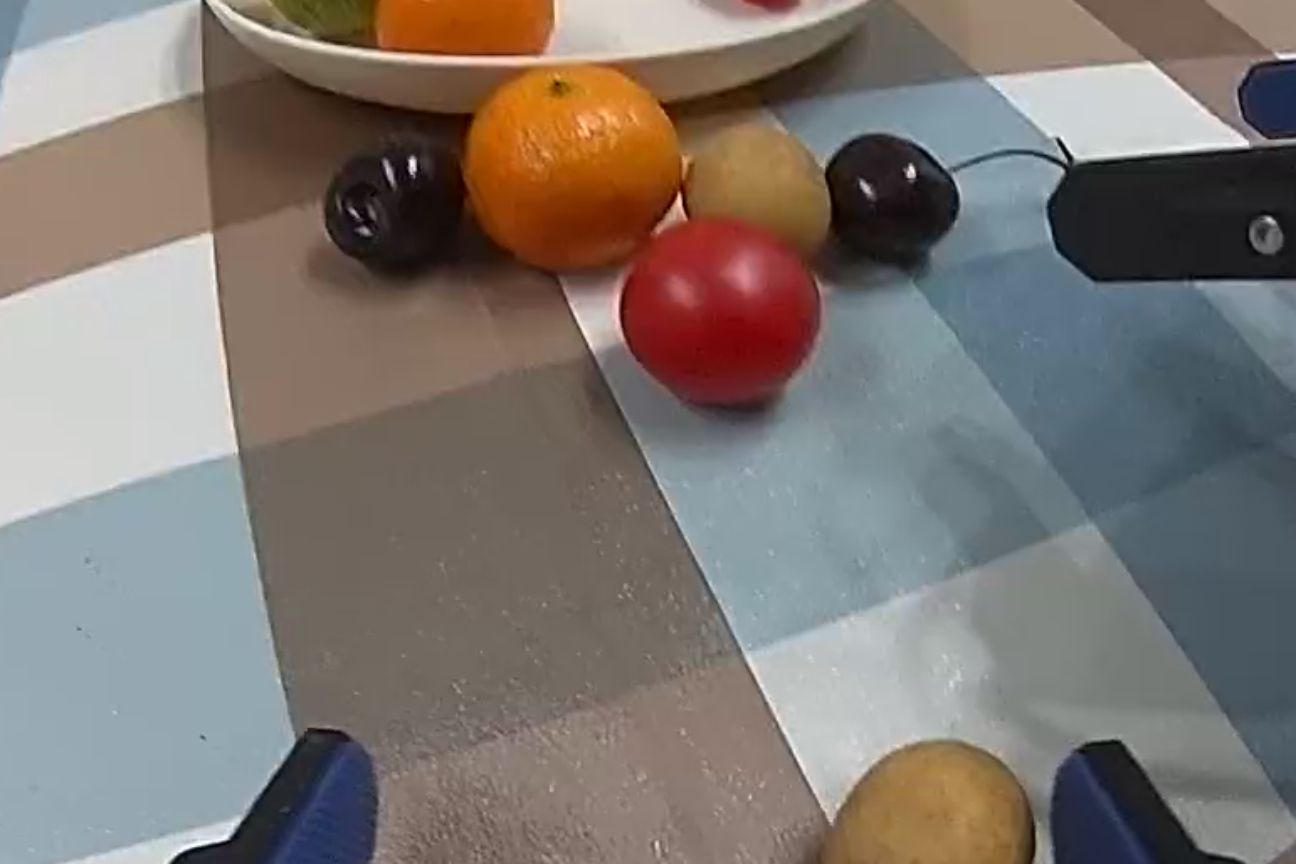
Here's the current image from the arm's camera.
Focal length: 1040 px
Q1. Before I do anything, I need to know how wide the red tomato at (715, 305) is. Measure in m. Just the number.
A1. 0.031

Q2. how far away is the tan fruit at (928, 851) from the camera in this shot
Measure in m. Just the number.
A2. 0.110

